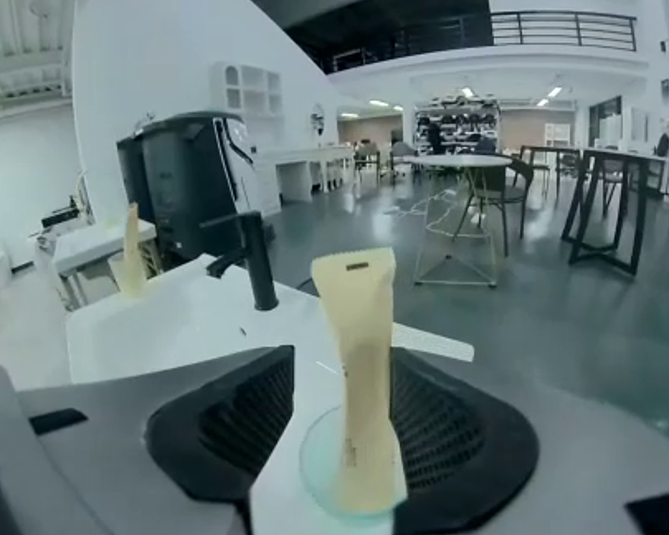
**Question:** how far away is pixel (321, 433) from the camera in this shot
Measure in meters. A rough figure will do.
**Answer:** 0.25 m

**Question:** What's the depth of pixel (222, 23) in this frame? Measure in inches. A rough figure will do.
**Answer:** 81 in

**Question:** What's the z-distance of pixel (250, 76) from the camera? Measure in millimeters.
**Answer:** 2491 mm

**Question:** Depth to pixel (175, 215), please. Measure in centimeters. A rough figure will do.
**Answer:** 141 cm

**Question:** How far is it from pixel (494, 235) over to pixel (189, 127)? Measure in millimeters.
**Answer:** 2354 mm

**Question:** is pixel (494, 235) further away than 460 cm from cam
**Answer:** No

